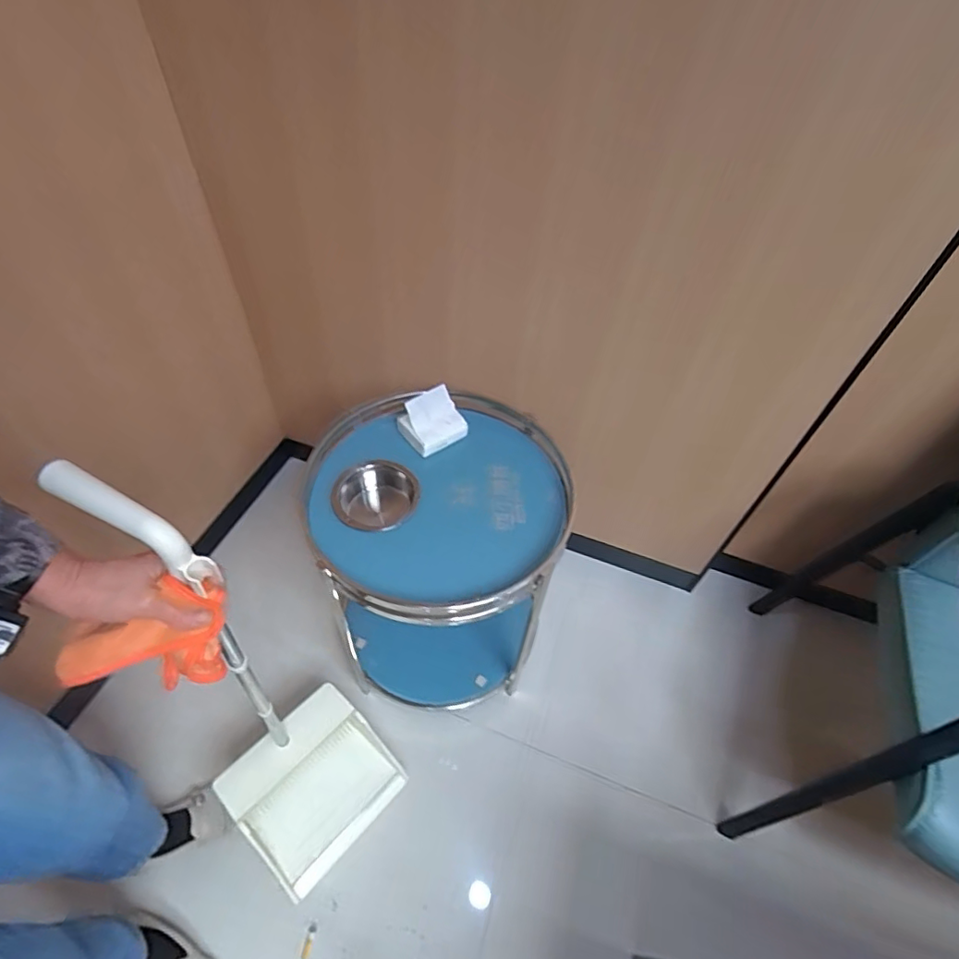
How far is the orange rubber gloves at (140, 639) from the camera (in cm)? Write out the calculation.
Edge pixels: (55, 666), (227, 666)
Actual size ≈ 15.5 cm
Size in pixels = 227 − 55 = 172 px
Focal length ≈ 540 px
Distance = focal length × actual size / size in pixels = 540 × 15.5 / 172 = 48.7 cm
